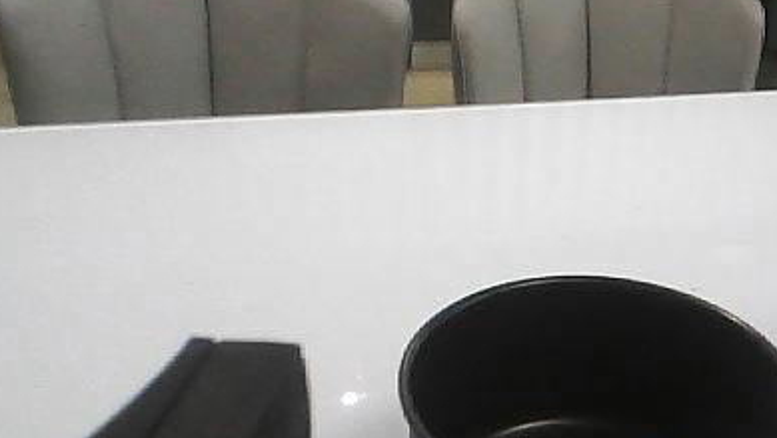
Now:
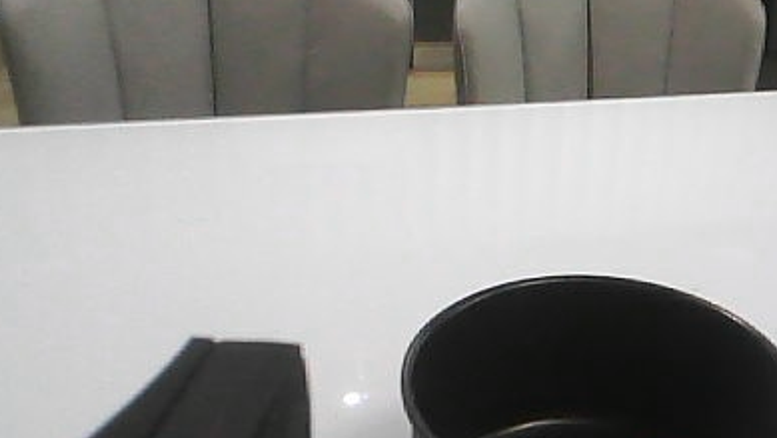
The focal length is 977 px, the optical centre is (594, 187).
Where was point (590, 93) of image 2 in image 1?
[588, 92]
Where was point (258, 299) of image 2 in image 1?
[256, 299]
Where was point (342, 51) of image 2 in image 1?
[340, 50]
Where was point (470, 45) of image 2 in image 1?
[468, 44]
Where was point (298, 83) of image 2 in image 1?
[296, 82]
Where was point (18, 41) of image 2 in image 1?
[16, 40]
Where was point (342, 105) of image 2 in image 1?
[340, 104]
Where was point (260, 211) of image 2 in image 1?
[258, 210]
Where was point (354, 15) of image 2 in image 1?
[352, 14]
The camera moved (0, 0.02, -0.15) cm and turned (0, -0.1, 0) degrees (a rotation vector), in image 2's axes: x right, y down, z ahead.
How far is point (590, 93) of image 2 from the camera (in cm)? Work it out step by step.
In image 1: (588, 92)
Lens distortion: small
Without the rotation = (588, 92) rotated by (0, 0.1, 0) degrees = (590, 92)
Parallax in y = 92 - 93 = -1 px, too small to triangulate
Depth by eye ~ 146.9 cm
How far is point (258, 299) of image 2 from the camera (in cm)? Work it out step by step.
In image 1: (256, 299)
Lens distortion: small
Without the rotation = (256, 299) rotated by (0, 0.1, 0) degrees = (258, 299)
Parallax in x = 258 - 258 = 0 px, too small to triangulate
Depth by eye ~ 61.2 cm
